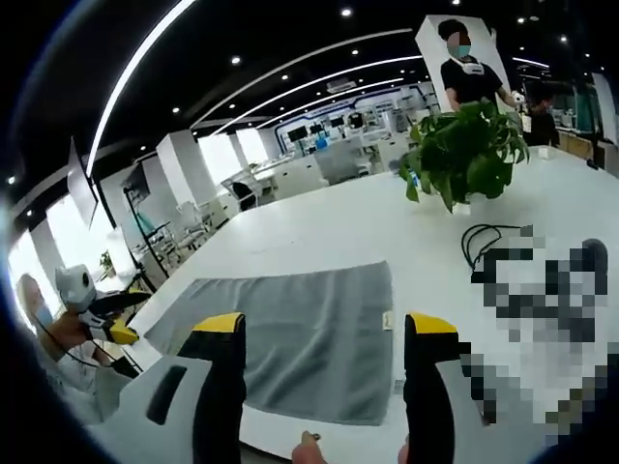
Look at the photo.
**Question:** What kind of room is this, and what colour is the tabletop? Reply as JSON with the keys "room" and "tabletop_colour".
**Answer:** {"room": "open-plan office", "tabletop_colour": "white"}

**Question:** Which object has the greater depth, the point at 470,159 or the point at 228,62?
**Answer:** the point at 228,62

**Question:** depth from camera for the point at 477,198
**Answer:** around 39.2 cm

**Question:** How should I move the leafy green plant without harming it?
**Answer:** Support it from its base and lift it gently, rather than pulling on the leaves or stems.

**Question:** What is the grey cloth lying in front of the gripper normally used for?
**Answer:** It looks like a towel, which is normally used for drying or wiping things.

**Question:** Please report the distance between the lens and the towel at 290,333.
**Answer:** around 35.0 cm

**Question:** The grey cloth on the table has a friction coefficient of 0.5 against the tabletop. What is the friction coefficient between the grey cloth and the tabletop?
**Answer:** The friction coefficient between the grey cloth and the tabletop is 0.5.

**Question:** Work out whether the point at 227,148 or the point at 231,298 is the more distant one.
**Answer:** the point at 227,148

